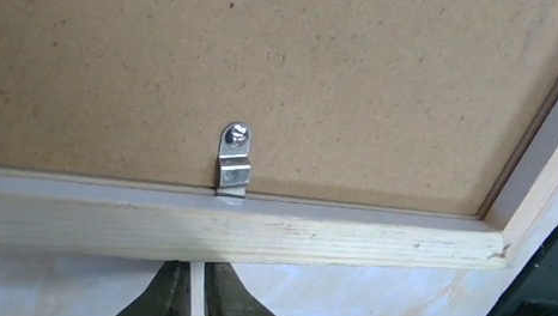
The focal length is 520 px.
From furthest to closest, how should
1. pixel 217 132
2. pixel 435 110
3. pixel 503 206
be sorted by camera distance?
pixel 503 206, pixel 435 110, pixel 217 132

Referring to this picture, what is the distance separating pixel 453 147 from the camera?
0.533ft

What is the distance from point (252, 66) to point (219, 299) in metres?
0.05

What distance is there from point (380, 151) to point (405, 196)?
2.2cm

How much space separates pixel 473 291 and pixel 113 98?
0.18 meters

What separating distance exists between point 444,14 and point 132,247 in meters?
0.10

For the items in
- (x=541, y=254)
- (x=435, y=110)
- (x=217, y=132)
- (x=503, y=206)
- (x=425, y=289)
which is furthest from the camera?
(x=541, y=254)

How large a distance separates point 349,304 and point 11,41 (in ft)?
0.48

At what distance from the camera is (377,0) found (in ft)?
0.41

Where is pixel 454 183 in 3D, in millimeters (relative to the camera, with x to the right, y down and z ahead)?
(54, 8, 171)

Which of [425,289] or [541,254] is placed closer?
[425,289]

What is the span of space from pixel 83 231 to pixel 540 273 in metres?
0.20

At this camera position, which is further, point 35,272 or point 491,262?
point 491,262

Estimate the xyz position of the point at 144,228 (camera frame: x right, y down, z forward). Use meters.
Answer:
(-0.032, 0.017, 0.119)

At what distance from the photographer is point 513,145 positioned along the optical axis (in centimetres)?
17.3

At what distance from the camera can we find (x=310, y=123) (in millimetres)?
135

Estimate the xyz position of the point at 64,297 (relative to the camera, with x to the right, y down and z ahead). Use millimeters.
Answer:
(-60, 39, 136)

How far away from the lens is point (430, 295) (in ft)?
0.70

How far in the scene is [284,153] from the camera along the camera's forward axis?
0.446ft

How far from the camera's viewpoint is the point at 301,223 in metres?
0.14

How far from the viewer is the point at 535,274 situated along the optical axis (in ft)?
0.78

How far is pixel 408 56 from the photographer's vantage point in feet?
0.45

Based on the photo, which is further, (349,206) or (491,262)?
(491,262)
